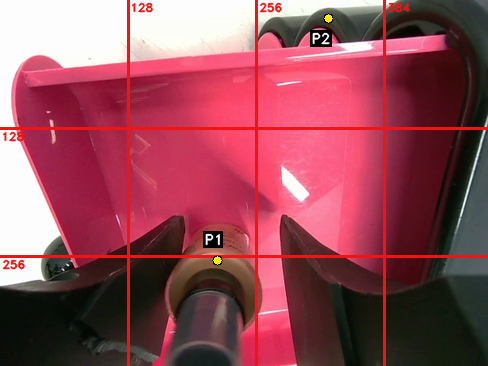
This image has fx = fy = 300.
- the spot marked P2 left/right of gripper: Right
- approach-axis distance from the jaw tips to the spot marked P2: 74 mm
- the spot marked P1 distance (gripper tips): 44 mm
